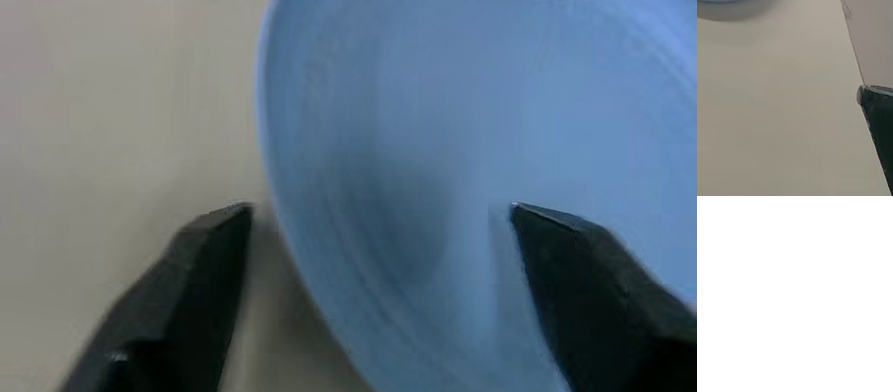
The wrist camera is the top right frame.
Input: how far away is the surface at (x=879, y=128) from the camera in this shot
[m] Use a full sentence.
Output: In camera coordinates, the surface at (x=879, y=128) has a depth of 0.101 m.
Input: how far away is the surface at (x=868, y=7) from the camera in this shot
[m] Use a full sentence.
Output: In camera coordinates, the surface at (x=868, y=7) has a depth of 0.504 m.
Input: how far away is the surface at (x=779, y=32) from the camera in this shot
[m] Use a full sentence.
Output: In camera coordinates, the surface at (x=779, y=32) has a depth of 0.404 m.
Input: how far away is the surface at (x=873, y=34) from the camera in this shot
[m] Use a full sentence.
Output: In camera coordinates, the surface at (x=873, y=34) has a depth of 0.477 m.
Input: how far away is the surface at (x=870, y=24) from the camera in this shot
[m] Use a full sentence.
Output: In camera coordinates, the surface at (x=870, y=24) has a depth of 0.485 m.
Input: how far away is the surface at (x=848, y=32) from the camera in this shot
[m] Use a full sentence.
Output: In camera coordinates, the surface at (x=848, y=32) has a depth of 0.457 m.
